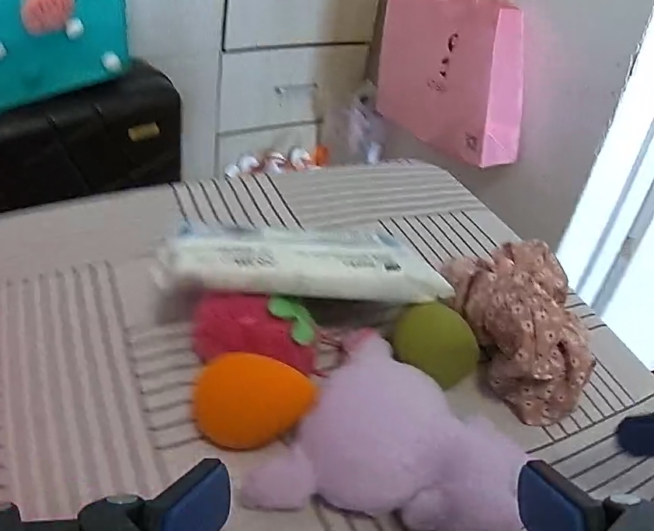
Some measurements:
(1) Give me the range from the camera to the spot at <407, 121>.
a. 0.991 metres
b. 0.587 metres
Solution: a
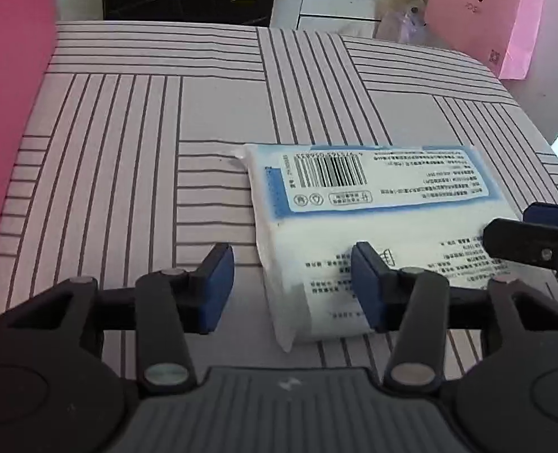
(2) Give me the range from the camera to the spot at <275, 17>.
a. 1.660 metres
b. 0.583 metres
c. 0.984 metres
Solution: c
